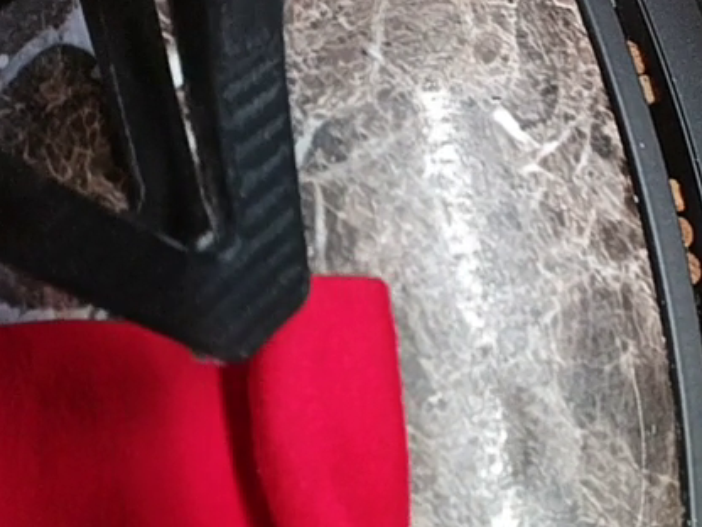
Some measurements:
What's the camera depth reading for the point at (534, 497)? 10.3 cm.
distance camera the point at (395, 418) 10.2 cm.
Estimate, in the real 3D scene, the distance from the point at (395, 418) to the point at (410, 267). 2.8 cm.
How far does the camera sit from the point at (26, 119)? 10.8 cm.
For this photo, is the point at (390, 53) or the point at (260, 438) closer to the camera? The point at (260, 438).
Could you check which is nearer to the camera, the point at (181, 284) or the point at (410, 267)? The point at (181, 284).
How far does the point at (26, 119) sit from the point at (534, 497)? 13.0 cm.
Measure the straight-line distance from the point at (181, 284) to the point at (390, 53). 7.3 cm.
